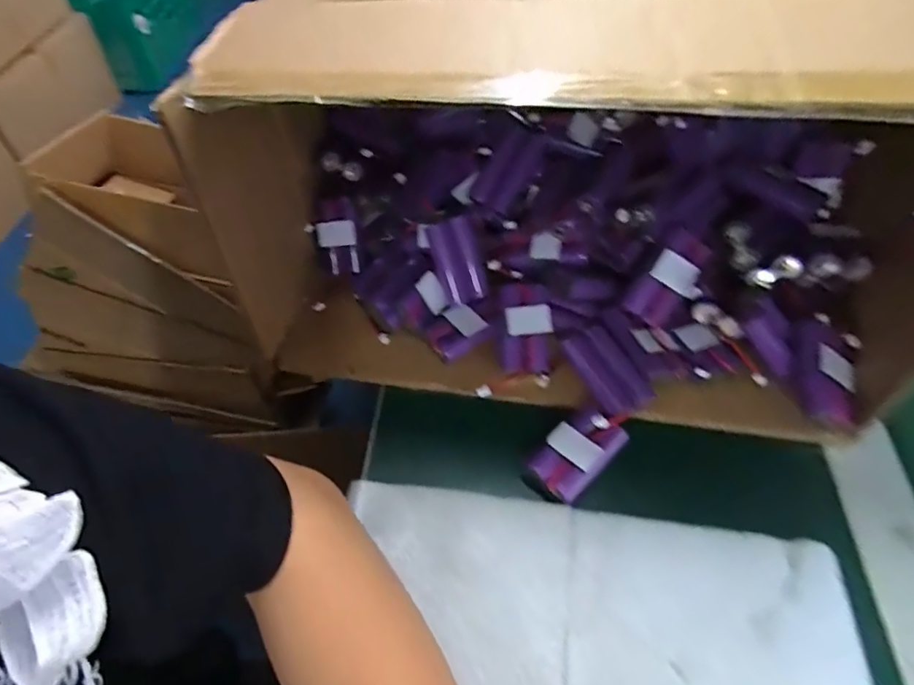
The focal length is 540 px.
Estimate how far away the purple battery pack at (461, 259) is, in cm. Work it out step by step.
Endpoints: (445, 218), (471, 304)
Real size ≈ 6.9 cm
Size in the image = √((471 − 445)² + (304 − 218)²) = 90 px
Depth = focal length × real size / size in the image = 540 × 6.9 / 90 = 41.4 cm
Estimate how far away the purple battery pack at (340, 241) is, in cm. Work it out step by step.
Endpoints: (332, 197), (340, 276)
Real size ≈ 6.8 cm
Size in the image = √((340 − 332)² + (276 − 197)²) = 79 px
Depth = focal length × real size / size in the image = 540 × 6.8 / 79 = 46.5 cm
